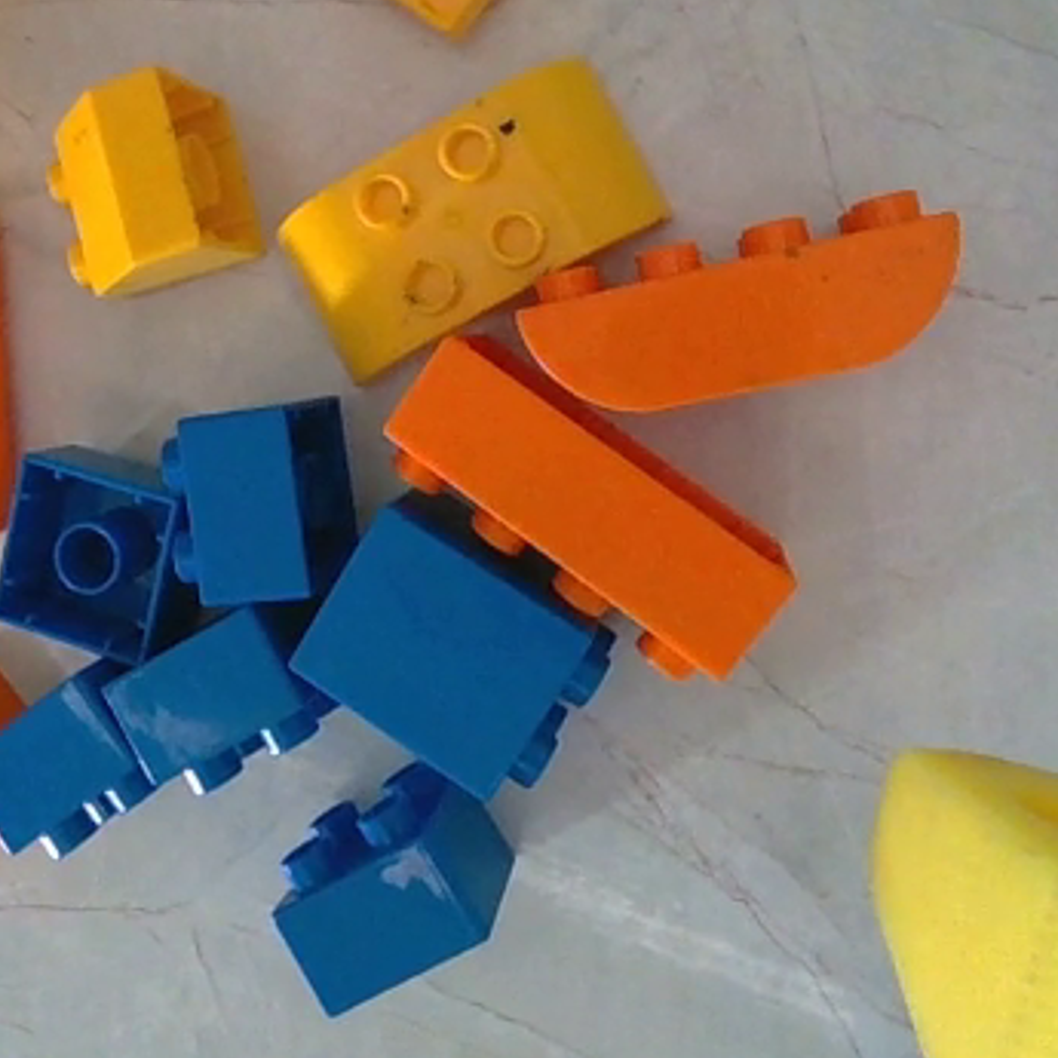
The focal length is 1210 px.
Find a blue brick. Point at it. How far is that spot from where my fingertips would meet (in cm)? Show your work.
Where the fingertips would meet: pixel (382, 820), depth ≈ 9.3 cm
Blue brick: pixel (394, 884), depth ≈ 19.2 cm
Forward = object depth − fingertip depth = 19.2 − 9.3 = 9.9 cm
Right of the fingertips ≈ 0.3 cm
Down from the fingertips ≈ 4.8 cm
Distance = √(forward² + right² + down²) = √(9.9² + 0.3² + 4.8²) = 11.0 cm
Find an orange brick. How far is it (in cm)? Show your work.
Pixel: (556, 483)
Edge pixels: (415, 380), (757, 634)
Size in the image = √((757 − 415)² + (634 − 380)²) = 426 px
Real size ≈ 6.3 cm
Depth = focal length × real size ÷ size in the image = 1210 × 6.3 ÷ 426 = 17.9 cm
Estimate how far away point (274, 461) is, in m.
0.194
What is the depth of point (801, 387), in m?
0.203
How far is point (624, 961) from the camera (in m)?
0.213
